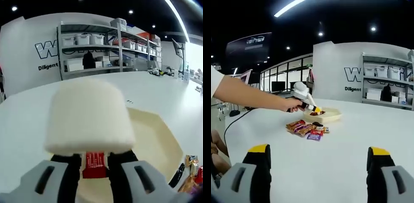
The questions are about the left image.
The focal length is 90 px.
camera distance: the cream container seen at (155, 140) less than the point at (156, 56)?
yes
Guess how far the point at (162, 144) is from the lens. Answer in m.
approx. 0.1 m
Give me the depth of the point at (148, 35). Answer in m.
approx. 3.1 m
